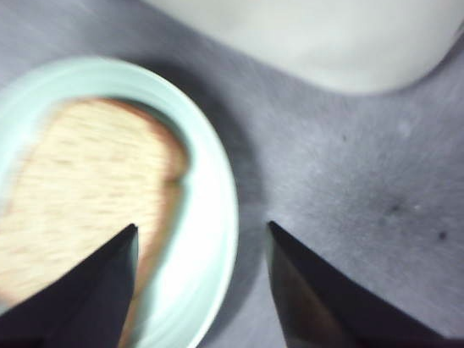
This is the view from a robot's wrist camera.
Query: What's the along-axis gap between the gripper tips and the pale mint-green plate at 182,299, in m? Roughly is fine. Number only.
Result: 0.07
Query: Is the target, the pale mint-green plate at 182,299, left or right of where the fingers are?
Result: left
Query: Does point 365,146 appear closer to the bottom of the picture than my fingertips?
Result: no
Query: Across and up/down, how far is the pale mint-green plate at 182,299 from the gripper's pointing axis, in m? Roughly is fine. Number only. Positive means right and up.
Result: (-0.01, -0.09)
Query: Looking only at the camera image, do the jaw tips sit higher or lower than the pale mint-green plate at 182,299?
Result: higher
